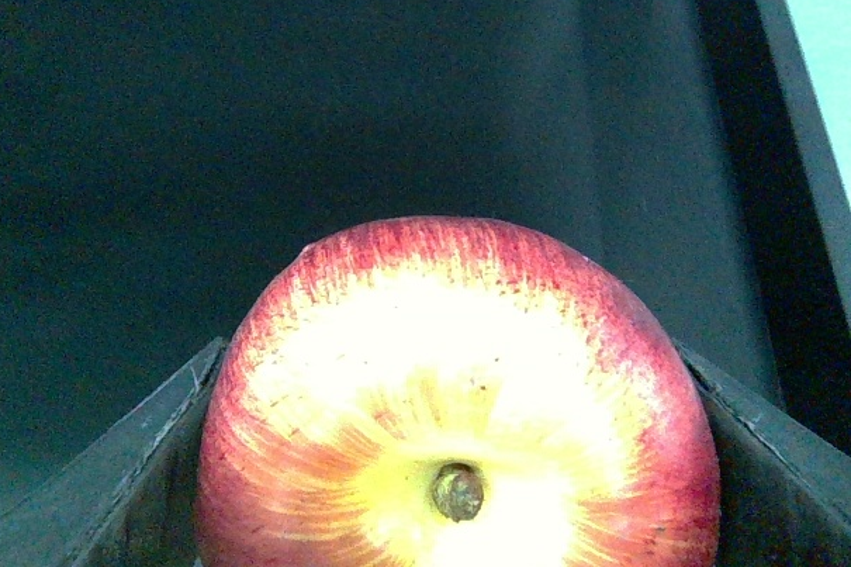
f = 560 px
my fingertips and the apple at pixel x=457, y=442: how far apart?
about 32 millimetres
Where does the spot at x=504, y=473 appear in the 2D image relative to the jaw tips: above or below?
below
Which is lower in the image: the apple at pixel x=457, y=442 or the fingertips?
the apple at pixel x=457, y=442
